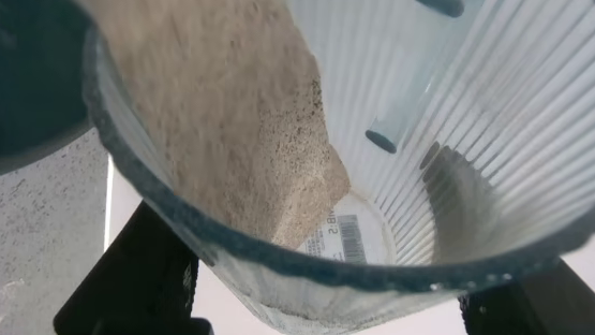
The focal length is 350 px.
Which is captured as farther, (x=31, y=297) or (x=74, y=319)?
(x=31, y=297)

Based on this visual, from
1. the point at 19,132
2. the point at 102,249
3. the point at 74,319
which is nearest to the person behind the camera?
the point at 74,319

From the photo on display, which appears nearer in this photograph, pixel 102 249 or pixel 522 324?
pixel 522 324

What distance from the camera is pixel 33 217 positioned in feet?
0.83

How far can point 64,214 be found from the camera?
294 millimetres

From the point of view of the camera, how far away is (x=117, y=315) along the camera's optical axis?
0.07 meters

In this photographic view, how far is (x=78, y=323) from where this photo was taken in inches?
2.47

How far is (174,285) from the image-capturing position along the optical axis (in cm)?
7.8

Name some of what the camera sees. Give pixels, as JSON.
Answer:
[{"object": "off-white powder", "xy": [219, 101]}, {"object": "ribbed clear cup", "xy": [476, 133]}]

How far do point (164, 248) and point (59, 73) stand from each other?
0.198ft

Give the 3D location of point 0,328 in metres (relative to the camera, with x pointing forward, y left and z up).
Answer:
(0.294, 0.258, -0.139)

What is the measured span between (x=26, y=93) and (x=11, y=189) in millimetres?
170

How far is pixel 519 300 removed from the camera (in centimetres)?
7.3

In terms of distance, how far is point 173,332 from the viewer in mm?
63

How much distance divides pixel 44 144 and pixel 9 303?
0.29 metres

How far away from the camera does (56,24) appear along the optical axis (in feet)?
0.32

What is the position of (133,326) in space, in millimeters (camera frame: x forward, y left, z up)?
(62, 30, -29)

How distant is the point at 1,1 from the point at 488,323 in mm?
148
